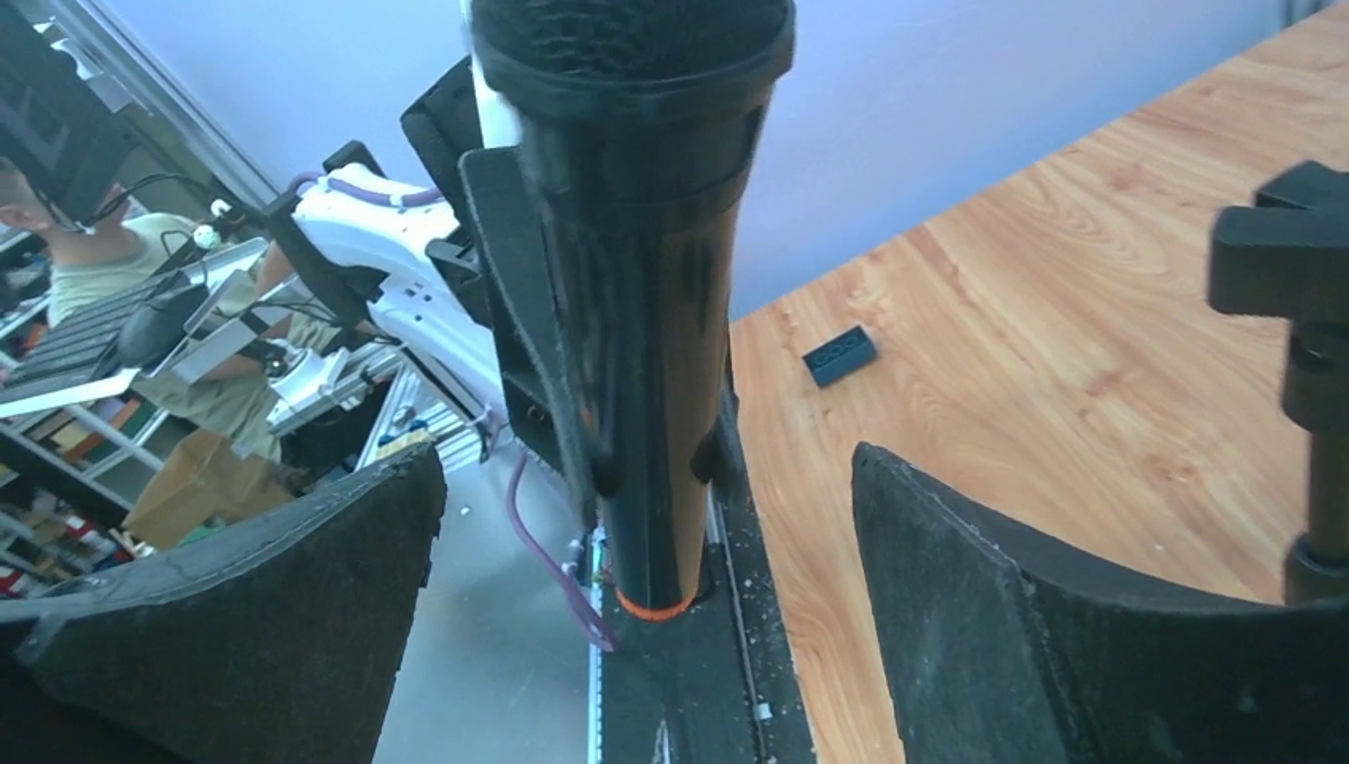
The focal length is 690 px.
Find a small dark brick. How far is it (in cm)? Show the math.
Position in the image: (839, 355)
Opposite edges: (811, 373), (871, 339)
Size in pixels = sqrt((871 - 811)^2 + (373 - 339)^2) = 69 px
Real size: about 6.3 cm
Depth = focal length * real size / size in pixels = 690 * 6.3 / 69 = 63.0 cm
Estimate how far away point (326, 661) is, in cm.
10.1
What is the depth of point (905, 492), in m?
0.113
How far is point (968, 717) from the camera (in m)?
0.089
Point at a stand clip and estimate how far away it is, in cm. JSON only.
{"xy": [1295, 271], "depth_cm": 16.7}
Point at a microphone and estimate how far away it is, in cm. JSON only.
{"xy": [637, 319], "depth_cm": 13.4}
